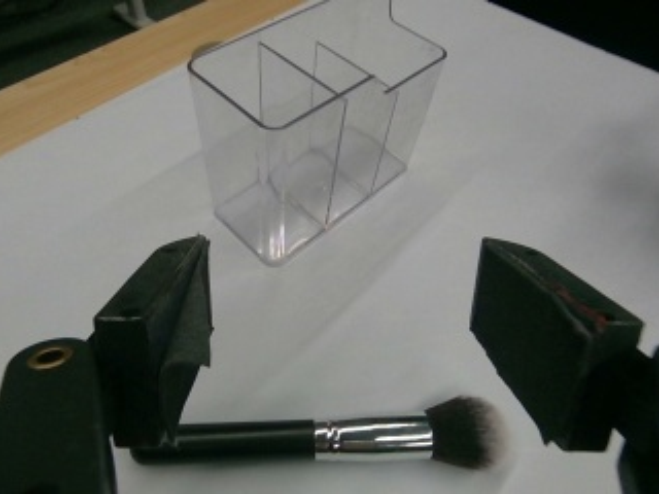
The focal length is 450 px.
how far is it the point at 5,54 to the brush @ 316,439 1793 mm
Distance, the point at 157,320 to the point at 244,62? 176 mm
how far is it the point at 441,381 to the point at 307,373 67 mm
Give the depth of the brush @ 316,439 relative to the camera. 190 mm
I need the actual distance from the point at 657,322 to the point at 174,25, not the on-screen one. 455 mm
Going by depth from the camera, is the point at 657,322 the nearer one relative to the point at 5,54? Write 1 for yes and 0 for no. 1
Compare the depth of the point at 244,62 and the point at 174,25. Which is farther? The point at 174,25
